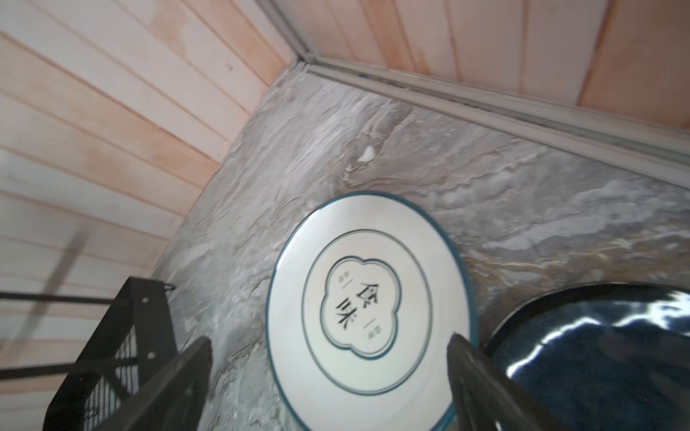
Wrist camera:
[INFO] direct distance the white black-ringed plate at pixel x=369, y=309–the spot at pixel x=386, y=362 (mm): 41
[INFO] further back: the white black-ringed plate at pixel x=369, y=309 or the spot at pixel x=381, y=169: spot at pixel x=381, y=169
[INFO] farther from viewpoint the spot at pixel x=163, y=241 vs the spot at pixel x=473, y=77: spot at pixel x=163, y=241
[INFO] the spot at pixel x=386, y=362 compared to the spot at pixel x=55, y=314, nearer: spot at pixel x=386, y=362
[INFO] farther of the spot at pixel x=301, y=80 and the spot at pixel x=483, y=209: spot at pixel x=301, y=80
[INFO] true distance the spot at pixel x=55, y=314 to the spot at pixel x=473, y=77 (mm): 832
